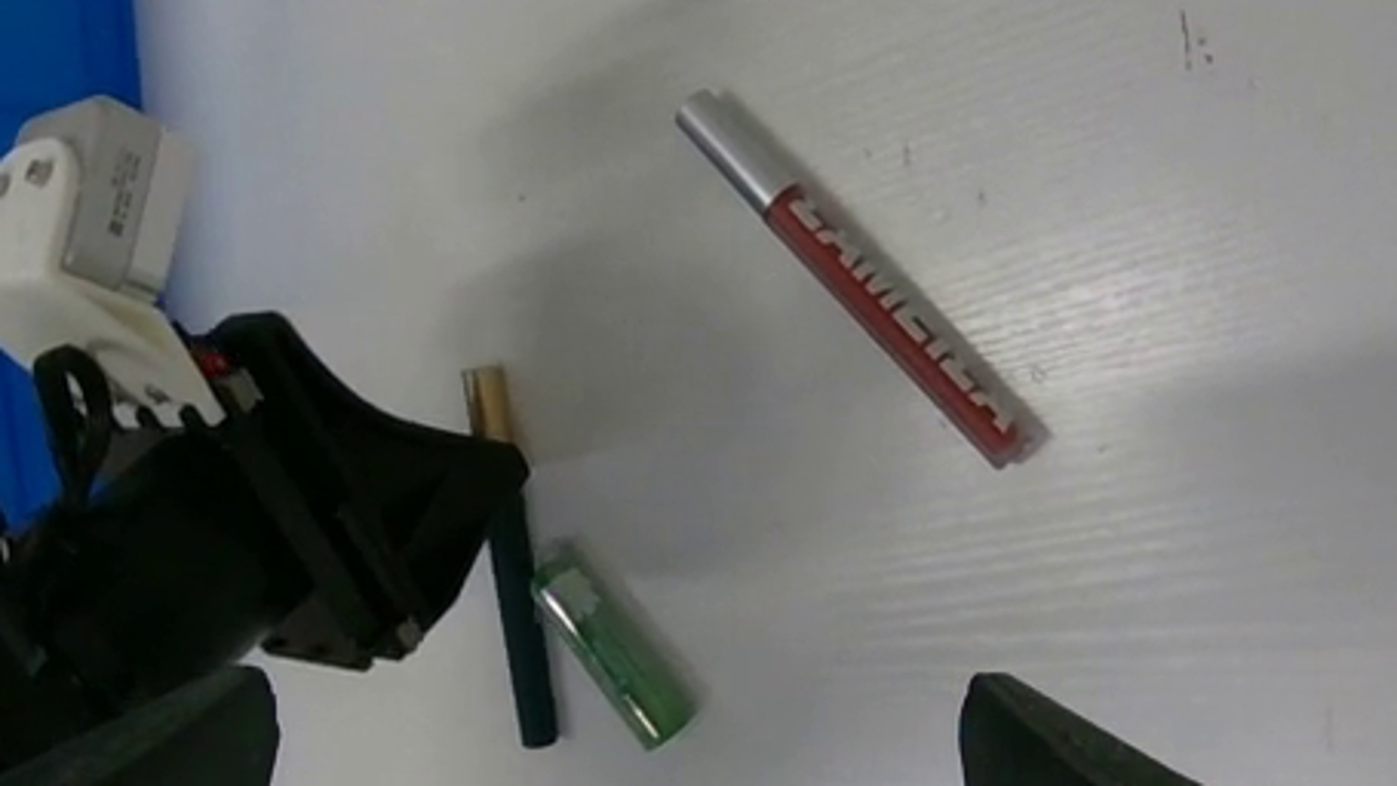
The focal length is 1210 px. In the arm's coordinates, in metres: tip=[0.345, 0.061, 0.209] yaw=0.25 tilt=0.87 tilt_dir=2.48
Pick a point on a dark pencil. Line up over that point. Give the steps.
Dark pencil: at (486, 388)
Going straight down, the gripper lands at: (1090, 481)
Error right in the picture ≈ -0.192 m
Error up in the picture ≈ 0.013 m
Picture right, in the arm's axes = (cos(yaw), sin(yaw)) = (cos(0.25), sin(0.25)) = (0.969, 0.247)
Picture up, in the arm's axes = (-sin(yaw), cos(yaw)) = (-0.247, 0.969)
Move = error right * picture right + error up * picture up = -0.192 * (0.969, 0.247) + 0.013 * (-0.247, 0.969) = (-0.189, -0.035) m
New position = tip + move = (0.345, 0.061) + (-0.189, -0.035) = (0.156, 0.026) m
Length of the move = sqrt((-0.189)^2 + (-0.035)^2) = 0.192 m
Lined up already (within 0.02 m)? 0.192 >= 0.02, so no
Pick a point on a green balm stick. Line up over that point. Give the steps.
Green balm stick: at (603, 634)
Going straight down, the gripper lands at: (1090, 481)
Error right in the picture ≈ -0.144 m
Error up in the picture ≈ -0.062 m
Picture right, in the arm's axes = (cos(yaw), sin(yaw)) = (cos(0.25), sin(0.25)) = (0.969, 0.247)
Picture up, in the arm's axes = (-sin(yaw), cos(yaw)) = (-0.247, 0.969)
Move = error right * picture right + error up * picture up = -0.144 * (0.969, 0.247) + (-0.062) * (-0.247, 0.969) = (-0.124, -0.096) m
New position = tip + move = (0.345, 0.061) + (-0.124, -0.096) = (0.221, -0.035) m
Length of the move = sqrt((-0.124)^2 + (-0.096)^2) = 0.157 m
Lined up already (within 0.02 m)? 0.157 >= 0.02, so no
